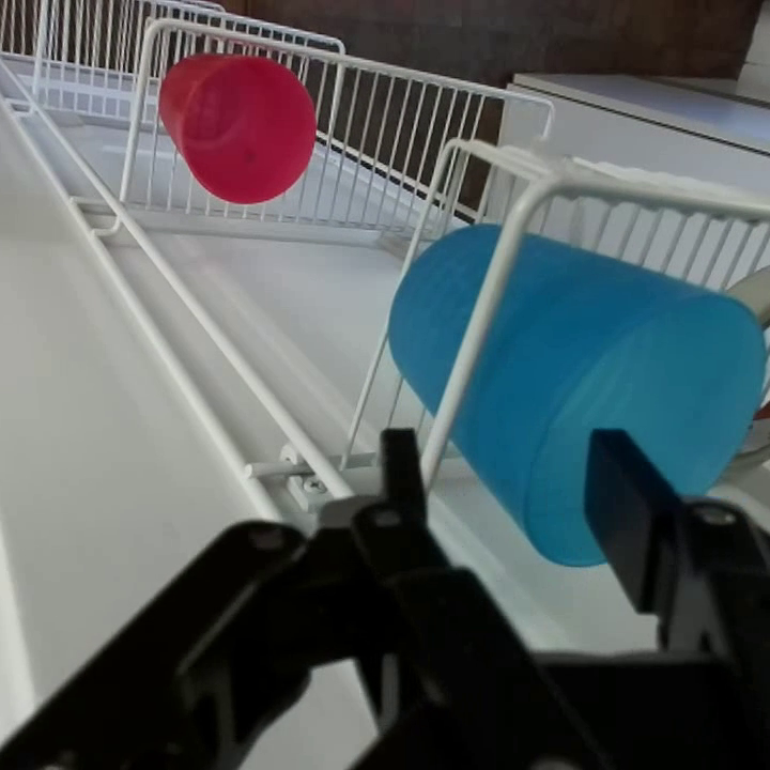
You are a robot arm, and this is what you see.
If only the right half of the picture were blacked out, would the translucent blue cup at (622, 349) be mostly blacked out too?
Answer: yes
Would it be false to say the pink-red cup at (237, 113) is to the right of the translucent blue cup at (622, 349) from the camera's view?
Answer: yes
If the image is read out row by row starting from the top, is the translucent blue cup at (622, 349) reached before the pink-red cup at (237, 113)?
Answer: no
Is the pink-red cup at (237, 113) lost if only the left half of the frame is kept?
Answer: no
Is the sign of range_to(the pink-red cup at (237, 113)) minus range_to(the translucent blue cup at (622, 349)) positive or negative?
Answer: positive
